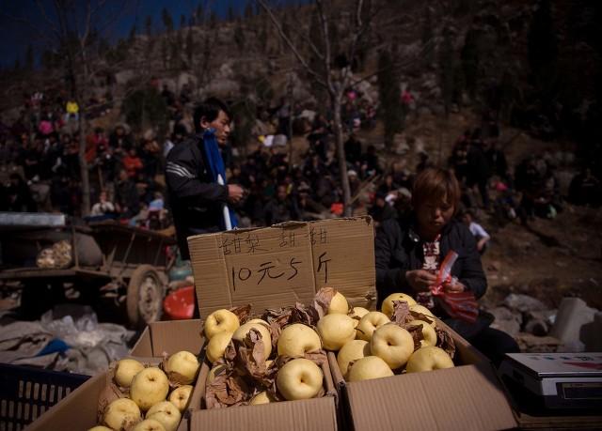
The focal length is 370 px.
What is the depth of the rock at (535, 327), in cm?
523.0
